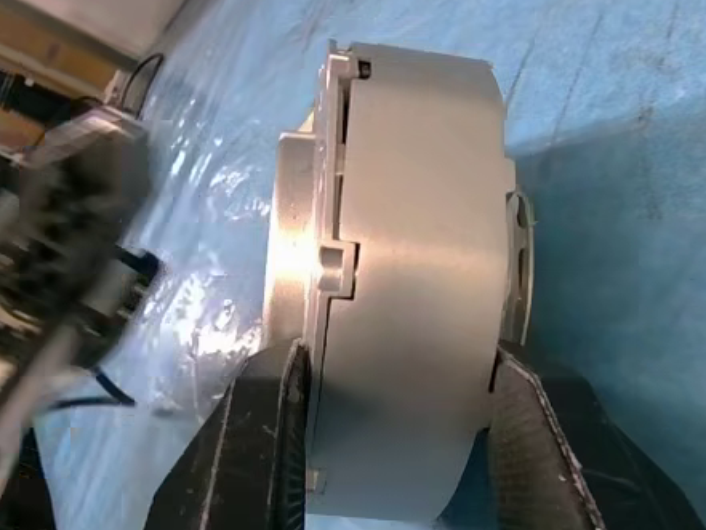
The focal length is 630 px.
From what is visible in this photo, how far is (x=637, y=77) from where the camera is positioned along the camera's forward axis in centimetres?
15.2

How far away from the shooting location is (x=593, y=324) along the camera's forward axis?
13.1 centimetres

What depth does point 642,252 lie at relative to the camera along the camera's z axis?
0.425 feet

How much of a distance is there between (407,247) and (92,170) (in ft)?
0.382

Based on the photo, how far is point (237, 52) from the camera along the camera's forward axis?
0.548 metres

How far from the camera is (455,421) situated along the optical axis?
0.300 ft

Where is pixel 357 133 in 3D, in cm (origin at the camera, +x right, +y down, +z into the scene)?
(0.1, -1.9, 9.6)

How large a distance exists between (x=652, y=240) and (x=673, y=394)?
3.3 centimetres

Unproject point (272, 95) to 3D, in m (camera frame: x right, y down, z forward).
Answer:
(-0.051, -0.107, 0.408)

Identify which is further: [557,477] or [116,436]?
[116,436]

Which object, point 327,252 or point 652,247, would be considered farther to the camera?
point 652,247

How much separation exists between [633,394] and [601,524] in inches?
2.46

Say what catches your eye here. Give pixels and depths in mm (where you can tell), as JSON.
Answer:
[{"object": "lid", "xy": [300, 234]}, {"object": "motor housing", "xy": [415, 252], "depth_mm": 88}]

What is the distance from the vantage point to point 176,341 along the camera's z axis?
1.192 ft

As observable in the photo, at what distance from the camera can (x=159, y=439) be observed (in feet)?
1.057

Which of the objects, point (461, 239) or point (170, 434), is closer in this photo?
point (461, 239)

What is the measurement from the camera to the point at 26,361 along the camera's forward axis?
19.2 centimetres

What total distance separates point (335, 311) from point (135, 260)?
141 millimetres
